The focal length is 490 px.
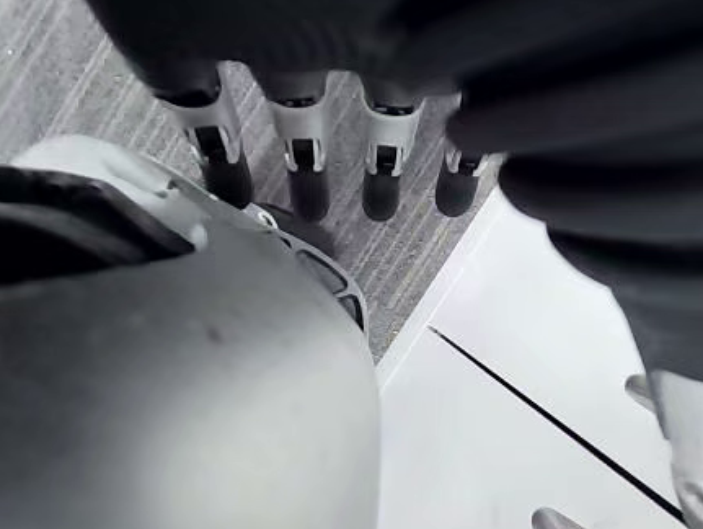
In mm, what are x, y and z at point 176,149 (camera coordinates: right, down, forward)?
(-196, -132, 610)

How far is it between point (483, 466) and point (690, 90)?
1.050 feet

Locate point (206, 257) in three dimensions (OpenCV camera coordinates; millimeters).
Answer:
(-31, -2, 115)

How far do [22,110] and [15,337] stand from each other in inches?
24.87

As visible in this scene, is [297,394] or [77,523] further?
[297,394]

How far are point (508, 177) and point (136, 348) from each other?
0.222ft

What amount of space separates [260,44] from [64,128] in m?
0.61

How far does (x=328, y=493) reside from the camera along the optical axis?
0.10 m

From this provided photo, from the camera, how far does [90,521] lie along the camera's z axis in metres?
0.07

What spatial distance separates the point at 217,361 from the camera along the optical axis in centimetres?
9.8

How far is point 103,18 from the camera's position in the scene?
95 millimetres

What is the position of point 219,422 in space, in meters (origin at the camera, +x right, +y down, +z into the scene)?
(-0.023, 0.028, 0.091)

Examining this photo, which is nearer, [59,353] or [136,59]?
[59,353]

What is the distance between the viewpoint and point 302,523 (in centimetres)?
9.6

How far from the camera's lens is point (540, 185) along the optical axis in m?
0.07

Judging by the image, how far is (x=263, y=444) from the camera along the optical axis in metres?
0.10

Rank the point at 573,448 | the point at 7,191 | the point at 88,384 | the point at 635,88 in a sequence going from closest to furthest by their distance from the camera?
the point at 635,88
the point at 88,384
the point at 7,191
the point at 573,448

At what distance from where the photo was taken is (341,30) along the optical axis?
76 millimetres

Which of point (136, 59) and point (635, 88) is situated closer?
point (635, 88)

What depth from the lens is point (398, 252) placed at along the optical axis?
64.7 centimetres

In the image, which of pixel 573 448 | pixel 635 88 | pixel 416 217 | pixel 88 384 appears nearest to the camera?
pixel 635 88

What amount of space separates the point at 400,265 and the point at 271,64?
56.1 cm

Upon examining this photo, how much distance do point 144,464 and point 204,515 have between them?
14mm
